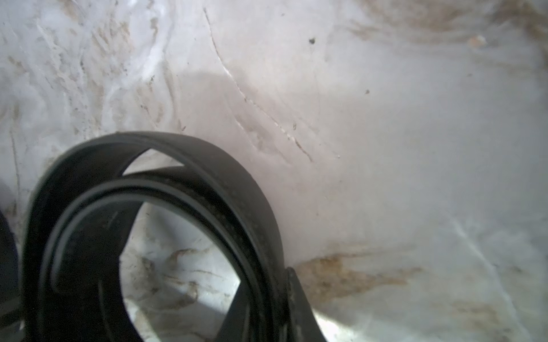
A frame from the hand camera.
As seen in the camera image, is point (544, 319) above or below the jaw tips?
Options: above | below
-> below
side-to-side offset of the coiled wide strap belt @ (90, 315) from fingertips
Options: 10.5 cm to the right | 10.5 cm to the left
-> 10.5 cm to the left
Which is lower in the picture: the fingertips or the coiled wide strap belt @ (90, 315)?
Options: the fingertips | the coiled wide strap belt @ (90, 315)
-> the coiled wide strap belt @ (90, 315)
